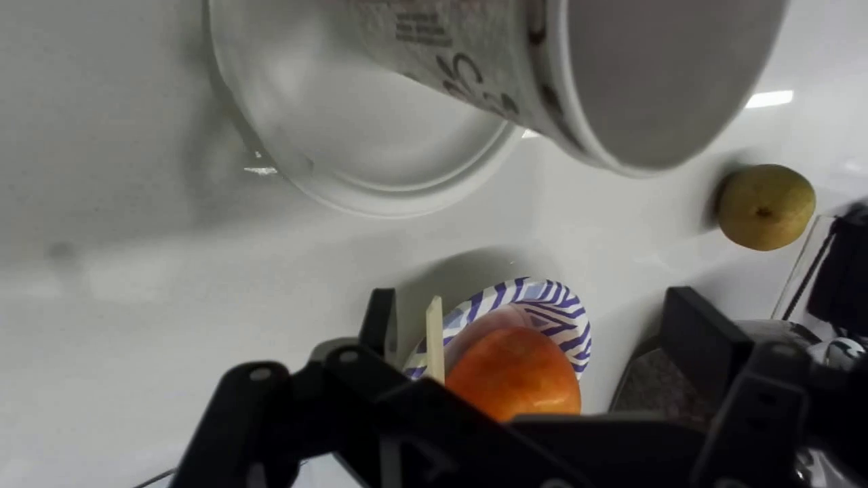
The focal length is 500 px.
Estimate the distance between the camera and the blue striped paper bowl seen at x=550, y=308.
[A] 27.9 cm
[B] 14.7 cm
A
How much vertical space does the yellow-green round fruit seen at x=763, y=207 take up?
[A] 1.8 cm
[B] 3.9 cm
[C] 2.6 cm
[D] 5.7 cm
D
